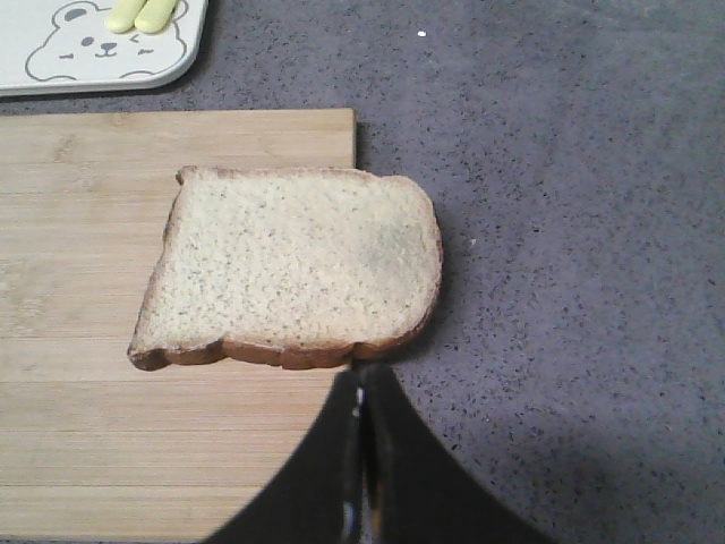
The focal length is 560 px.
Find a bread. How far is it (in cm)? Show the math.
Location: (290, 266)
Opposite edges: (155, 268), (441, 272)
Size in pixels = √((441 - 155)² + (272 - 268)²) = 286 px
Actual size ≈ 13.7 cm
Distance from the camera = focal length × actual size / size in pixels = 560 × 13.7 / 286 = 26.8 cm
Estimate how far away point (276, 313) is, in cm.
25.4
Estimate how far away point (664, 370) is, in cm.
26.5
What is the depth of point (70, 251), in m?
0.298
